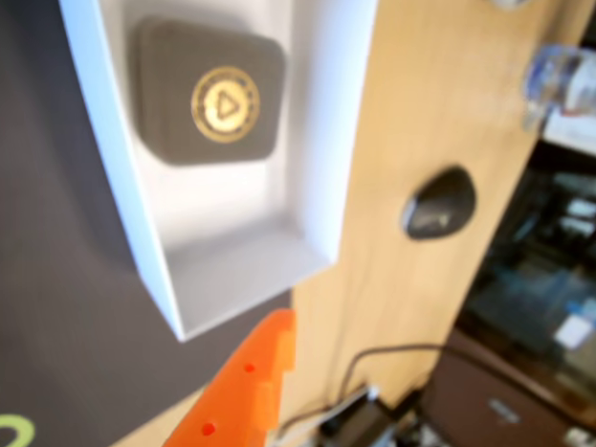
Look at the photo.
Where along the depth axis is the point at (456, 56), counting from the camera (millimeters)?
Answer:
348 millimeters
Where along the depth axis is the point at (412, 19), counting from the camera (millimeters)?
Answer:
285 millimeters
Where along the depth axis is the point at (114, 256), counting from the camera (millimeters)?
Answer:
217 millimeters
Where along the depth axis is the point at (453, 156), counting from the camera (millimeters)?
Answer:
445 millimeters
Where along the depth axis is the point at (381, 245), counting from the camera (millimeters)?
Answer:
436 millimeters
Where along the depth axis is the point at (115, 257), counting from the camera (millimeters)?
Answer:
218 millimeters
